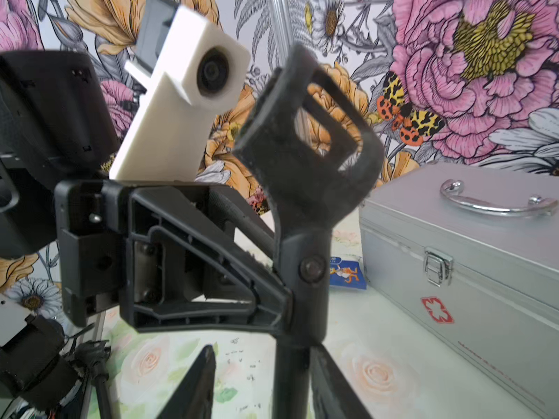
> How much farther than pixel (161, 233) is pixel (520, 167) from the camera? Measure in millimeters. Roughly is fine. Format: JSON
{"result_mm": 300}
> How much farther than pixel (486, 32) is pixel (400, 24) from the camera? Measure in millimeters. Roughly is fine. Format: JSON
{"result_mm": 88}
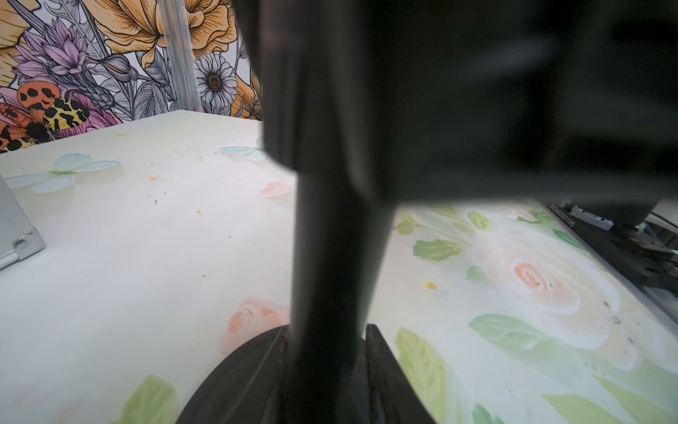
> How much farther than pixel (563, 372) is pixel (91, 51) from the camera? Measure in millimeters. Roughly is fine. Format: JSON
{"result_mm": 287}
> How much farther than pixel (138, 327) is pixel (236, 237) from the camera? Measure in millimeters. Roughly is fine. Format: JSON
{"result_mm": 75}
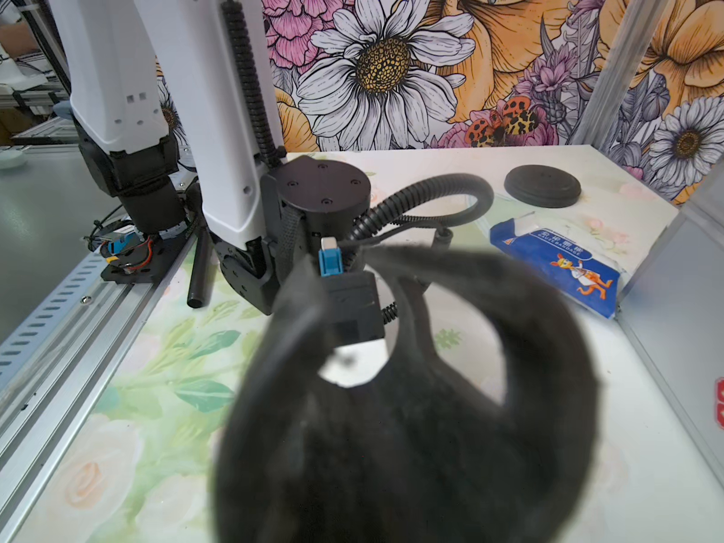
> How much farther than pixel (650, 311) is pixel (695, 141) from the camera? Measure in millimeters. Roughly is fine. Format: JSON
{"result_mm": 193}
> How much farther than pixel (710, 219) is pixel (671, 30) from the camera? Measure in millimeters. Roughly is fine. Format: JSON
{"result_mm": 273}
